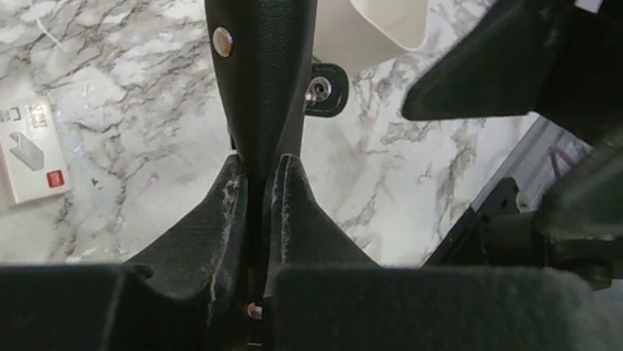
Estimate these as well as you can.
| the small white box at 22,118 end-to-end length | 5.3 cm |
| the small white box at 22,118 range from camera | 29.1 cm |
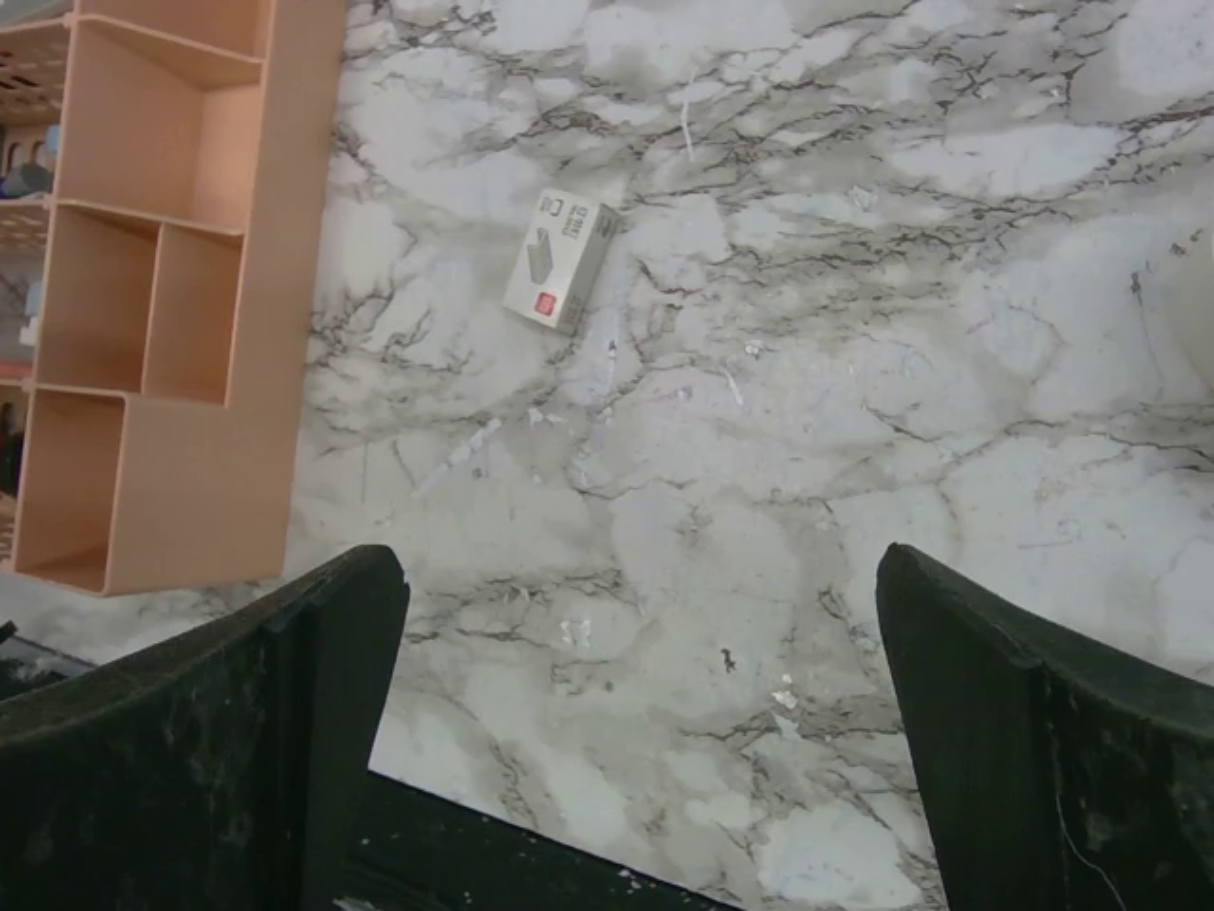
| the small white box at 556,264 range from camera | 33.7 cm |
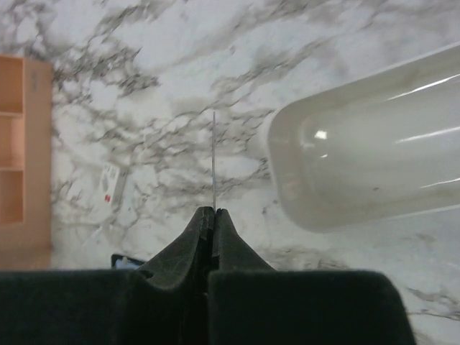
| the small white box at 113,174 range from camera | 40.9 cm |
